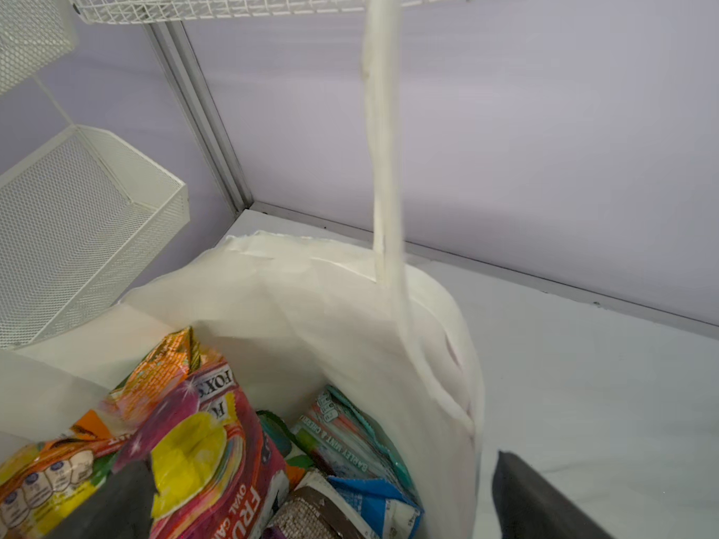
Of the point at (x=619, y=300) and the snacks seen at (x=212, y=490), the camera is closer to the snacks seen at (x=212, y=490).
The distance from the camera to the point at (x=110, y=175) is 14.4 inches.
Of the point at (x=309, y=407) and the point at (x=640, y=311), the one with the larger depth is the point at (x=640, y=311).
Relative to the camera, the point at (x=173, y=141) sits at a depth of 18.5 inches.
